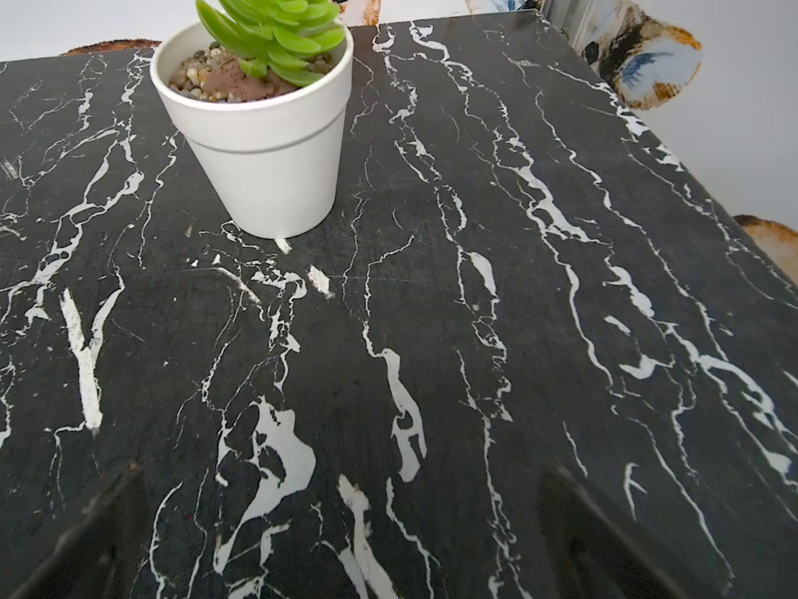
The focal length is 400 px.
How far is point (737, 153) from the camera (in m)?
0.281
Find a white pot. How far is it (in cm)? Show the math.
Position in the image: (266, 146)
Edge pixels: (177, 128), (342, 135)
Span in the image = √((342 − 177)² + (135 − 128)²) = 165 px
Real span ≈ 7.4 cm
Distance = focal length × real span ÷ span in the image = 400 × 7.4 ÷ 165 = 17.9 cm
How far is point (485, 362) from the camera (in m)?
0.184
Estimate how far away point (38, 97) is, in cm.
33.2
